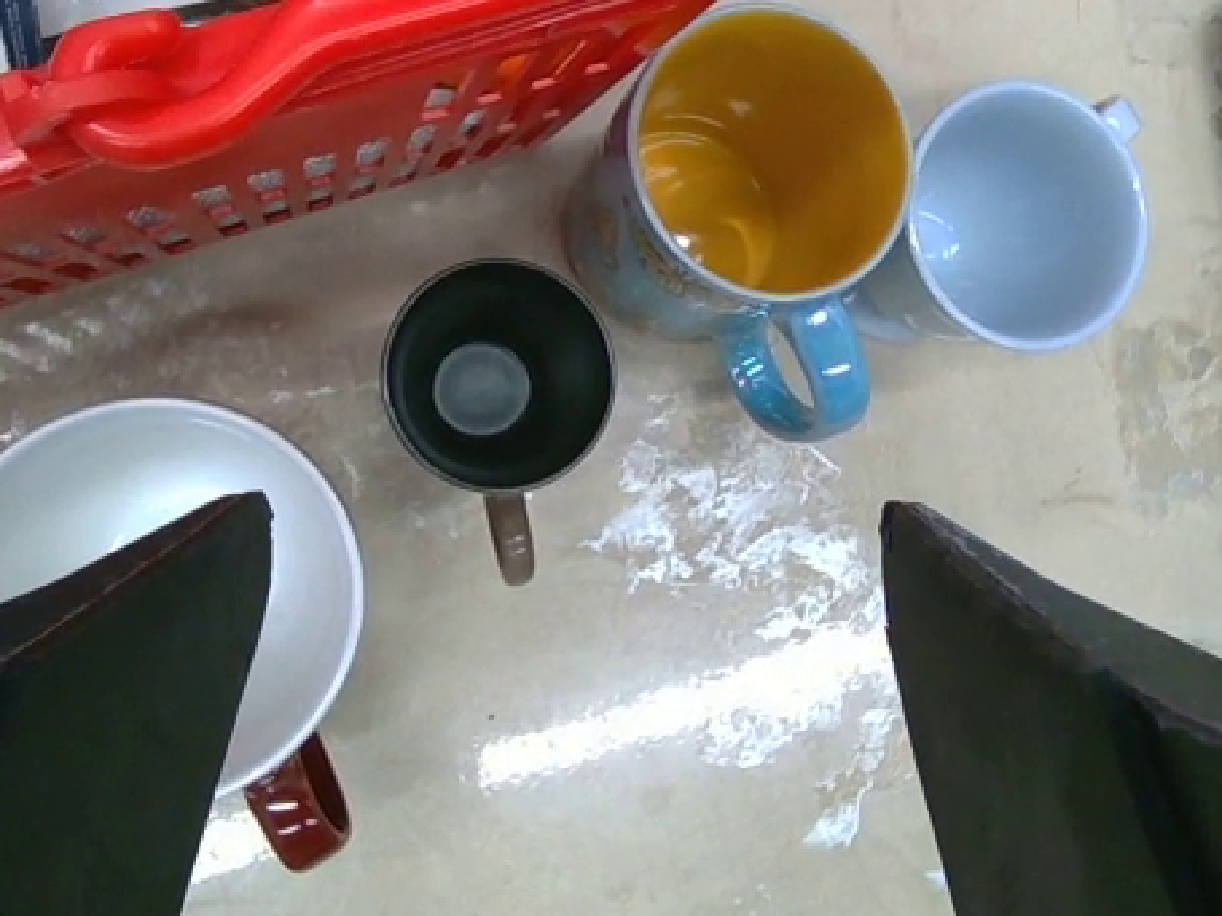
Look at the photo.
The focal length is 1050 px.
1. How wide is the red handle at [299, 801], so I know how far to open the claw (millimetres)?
About 25 millimetres.
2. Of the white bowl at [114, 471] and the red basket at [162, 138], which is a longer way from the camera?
The white bowl.
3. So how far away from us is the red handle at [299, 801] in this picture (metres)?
About 0.294 metres.
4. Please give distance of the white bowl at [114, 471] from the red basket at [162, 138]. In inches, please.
About 8.3 inches.
